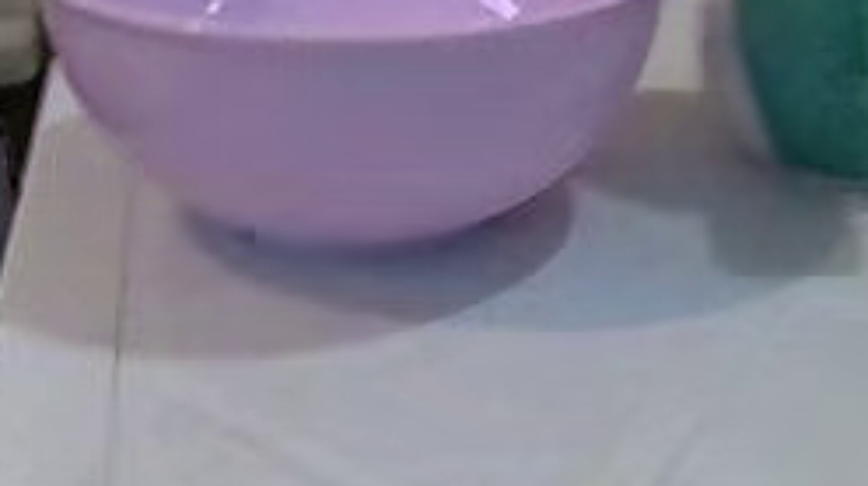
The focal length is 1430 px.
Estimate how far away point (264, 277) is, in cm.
32.1
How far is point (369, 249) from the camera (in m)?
0.329
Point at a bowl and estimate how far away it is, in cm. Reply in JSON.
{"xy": [351, 50], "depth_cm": 26.8}
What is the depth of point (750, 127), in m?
0.361
